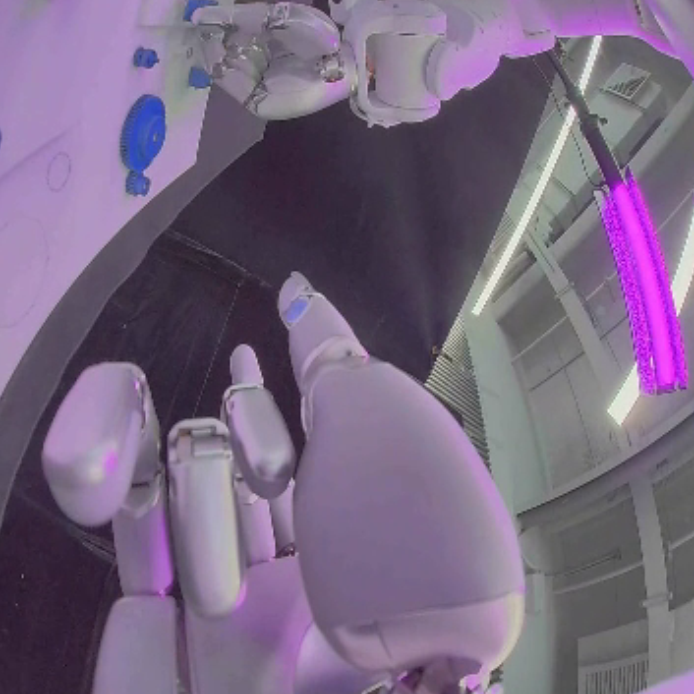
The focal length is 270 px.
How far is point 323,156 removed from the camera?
964mm

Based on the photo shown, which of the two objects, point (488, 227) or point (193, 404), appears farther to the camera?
point (488, 227)

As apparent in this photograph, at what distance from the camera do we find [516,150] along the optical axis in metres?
1.096

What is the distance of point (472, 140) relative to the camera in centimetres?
104.4

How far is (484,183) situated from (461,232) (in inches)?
9.32

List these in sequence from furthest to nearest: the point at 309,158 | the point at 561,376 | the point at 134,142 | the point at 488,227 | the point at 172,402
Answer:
1. the point at 561,376
2. the point at 488,227
3. the point at 309,158
4. the point at 172,402
5. the point at 134,142

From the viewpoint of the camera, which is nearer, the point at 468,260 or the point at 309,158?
the point at 309,158

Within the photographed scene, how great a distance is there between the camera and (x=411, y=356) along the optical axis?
141.9 cm

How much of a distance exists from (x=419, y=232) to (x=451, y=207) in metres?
0.188

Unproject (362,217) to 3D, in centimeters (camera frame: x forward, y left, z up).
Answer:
(108.9, -7.1, 44.0)

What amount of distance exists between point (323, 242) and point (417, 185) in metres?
0.458

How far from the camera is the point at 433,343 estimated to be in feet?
4.646

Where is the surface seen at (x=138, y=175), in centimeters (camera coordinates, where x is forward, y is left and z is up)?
(19.4, 19.7, 14.5)

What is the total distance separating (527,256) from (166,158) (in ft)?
11.270

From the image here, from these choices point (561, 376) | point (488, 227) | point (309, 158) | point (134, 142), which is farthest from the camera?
point (561, 376)

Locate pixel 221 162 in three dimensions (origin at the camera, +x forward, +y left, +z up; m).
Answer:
(0.459, 0.243, 0.309)

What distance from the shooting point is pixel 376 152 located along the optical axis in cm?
99.6

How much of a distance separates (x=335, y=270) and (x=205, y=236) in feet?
1.788

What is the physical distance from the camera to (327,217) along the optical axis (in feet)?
3.470

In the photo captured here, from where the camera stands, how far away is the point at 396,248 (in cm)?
117.0

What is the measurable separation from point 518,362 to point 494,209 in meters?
2.034

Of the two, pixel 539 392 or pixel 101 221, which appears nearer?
pixel 101 221

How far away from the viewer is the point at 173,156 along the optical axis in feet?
0.884
